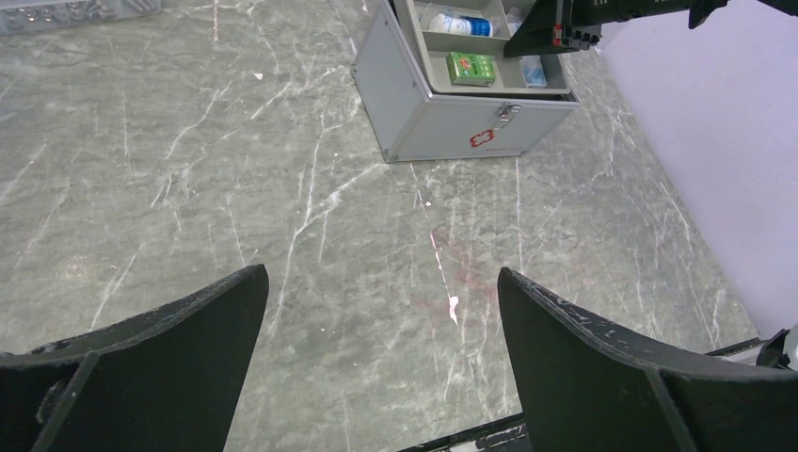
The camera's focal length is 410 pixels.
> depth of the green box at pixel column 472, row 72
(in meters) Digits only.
0.480
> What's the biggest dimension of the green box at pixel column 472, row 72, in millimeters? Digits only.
58
